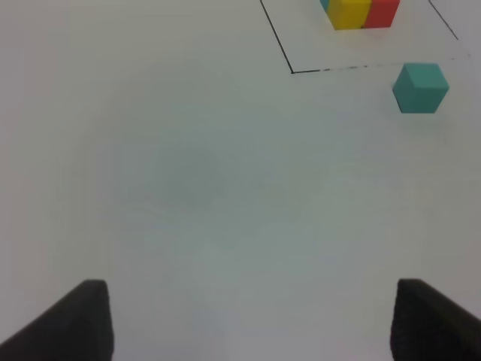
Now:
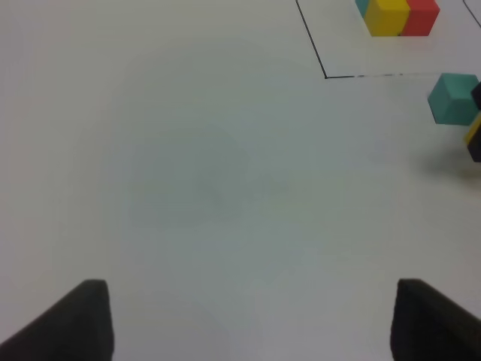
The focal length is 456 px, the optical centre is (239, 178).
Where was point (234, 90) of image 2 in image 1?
[203, 90]
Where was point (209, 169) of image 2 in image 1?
[181, 171]
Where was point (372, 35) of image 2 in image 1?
[335, 29]
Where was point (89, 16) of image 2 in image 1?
[50, 22]
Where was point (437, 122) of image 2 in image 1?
[402, 111]
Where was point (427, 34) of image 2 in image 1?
[388, 25]
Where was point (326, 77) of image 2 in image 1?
[292, 72]
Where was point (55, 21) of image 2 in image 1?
[15, 29]
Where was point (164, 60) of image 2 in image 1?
[130, 63]
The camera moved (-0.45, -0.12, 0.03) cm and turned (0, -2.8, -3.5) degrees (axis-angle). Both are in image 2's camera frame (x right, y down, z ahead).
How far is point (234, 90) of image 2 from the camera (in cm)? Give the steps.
Match in image 1: (203, 90)
Lens distortion: small
Corrected for the turn = (203, 90) rotated by (0, 2.8, 3.5) degrees = (231, 89)
Parallax in x = 231 − 234 = -3 px, too small to triangulate
Depth ≈ 50.0 cm
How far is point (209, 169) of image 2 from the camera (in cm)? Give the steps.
Match in image 1: (181, 171)
Lens distortion: small
Corrected for the turn = (181, 171) rotated by (0, 2.8, 3.5) degrees = (204, 168)
Parallax in x = 204 − 209 = -5 px, too small to triangulate
Depth ≈ 43.3 cm
